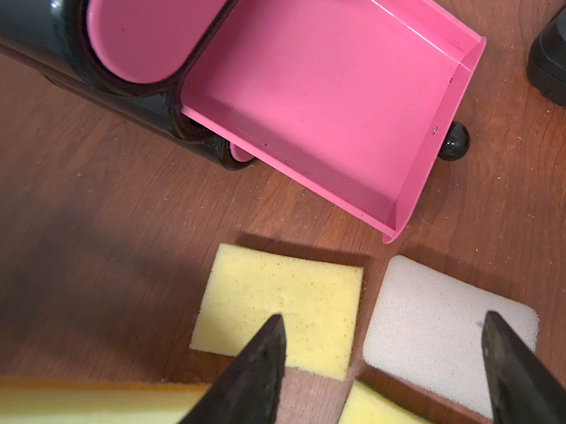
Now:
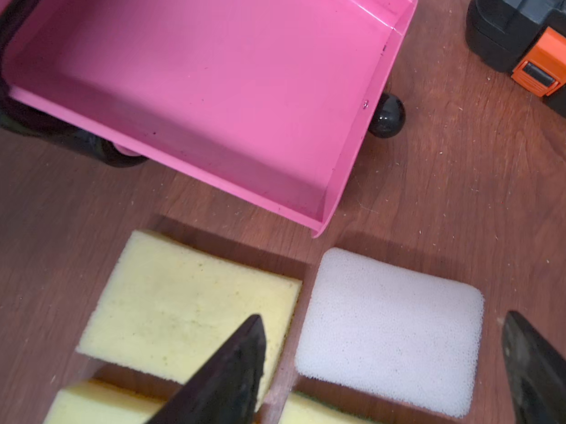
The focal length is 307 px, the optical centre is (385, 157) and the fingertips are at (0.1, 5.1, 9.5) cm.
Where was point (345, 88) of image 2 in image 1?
[417, 114]
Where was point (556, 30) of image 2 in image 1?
out of view
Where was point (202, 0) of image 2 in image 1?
[307, 39]
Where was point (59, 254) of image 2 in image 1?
[177, 237]
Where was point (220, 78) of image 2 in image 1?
[317, 102]
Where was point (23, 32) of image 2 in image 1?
[192, 65]
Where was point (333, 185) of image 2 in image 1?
[403, 198]
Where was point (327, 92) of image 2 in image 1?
[401, 117]
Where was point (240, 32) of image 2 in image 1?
[334, 65]
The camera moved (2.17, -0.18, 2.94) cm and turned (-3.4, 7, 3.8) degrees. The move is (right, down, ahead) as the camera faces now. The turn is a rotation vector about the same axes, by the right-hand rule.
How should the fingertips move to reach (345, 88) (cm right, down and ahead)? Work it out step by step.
Match in image 1: (417, 114)
Lens distortion: small
Without the rotation = (417, 114) rotated by (3.4, -7, -3.8) degrees = (376, 95)
Parallax in x = 376 - 345 = 31 px
Pixels from centre = 376 - 385 = -9 px
Depth = (focal length * move right - pixels from centre * move ahead) / parallax = (307 * 2.17 - (-9) * 2.94) / 31 = (666.19 - (-26.46)) / 31 = 692.65 / 31 = 22.3 cm
Right of the camera: about -2.9 cm
Down from the camera: about -4.7 cm
Offset = (right, down, depth) - fingertips = (-2.9, -4.7, 22.3) - (0.1, 5.1, 9.5) = (-3.0, -9.8, 12.8) cm
Between the fingers? no
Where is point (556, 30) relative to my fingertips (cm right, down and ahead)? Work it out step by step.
Match in image 1: out of view, so can't triangulate
Depth by eye: about 21.5 cm
Right of the camera: about 12.0 cm
Down from the camera: about -8.4 cm
Offset = (right, down, depth) - fingertips = (12.0, -8.4, 21.5) - (0.1, 5.1, 9.5) = (11.9, -13.5, 12.0) cm
Between the fingers? no
